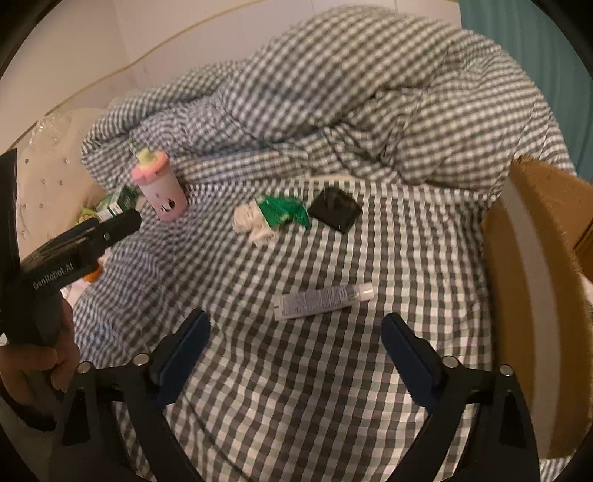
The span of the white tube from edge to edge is three centimetres.
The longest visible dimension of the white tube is eleven centimetres.
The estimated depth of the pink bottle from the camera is thirty-seven centimetres.
